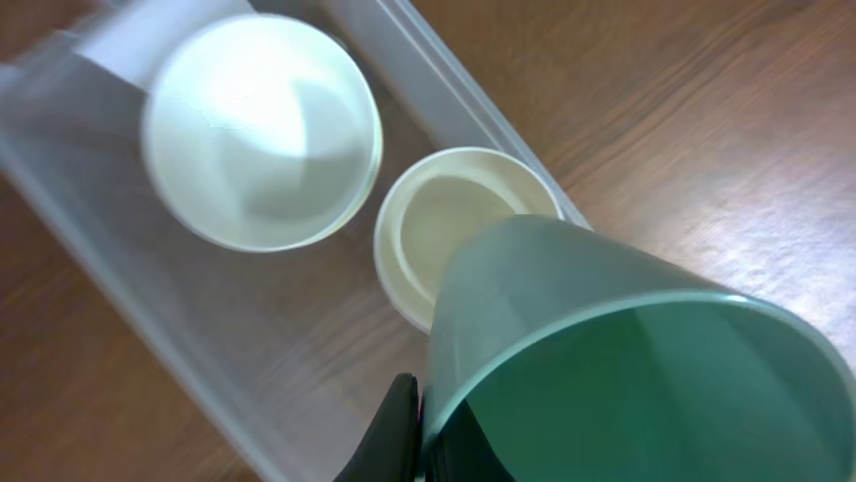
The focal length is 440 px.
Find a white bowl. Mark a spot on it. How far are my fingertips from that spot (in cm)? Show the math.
Where the fingertips would meet: pixel (425, 395), depth ~ 9.5 cm
White bowl: pixel (262, 139), depth ~ 24.9 cm
Forward = object depth - fingertip depth = 24.9 - 9.5 = 15.4 cm
Right of the fingertips ~ -9.5 cm
Down from the fingertips ~ -9.2 cm
Distance = sqrt(forward**2 + right**2 + down**2) = sqrt(15.4**2 + (-9.5)**2 + (-9.2)**2) = 20.3 cm
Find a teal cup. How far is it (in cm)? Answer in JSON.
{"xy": [634, 375], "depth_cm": 13.8}
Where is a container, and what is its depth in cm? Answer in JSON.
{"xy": [277, 334], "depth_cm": 29.8}
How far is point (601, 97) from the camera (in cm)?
29.7
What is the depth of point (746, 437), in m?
0.105
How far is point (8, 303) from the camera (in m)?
0.296
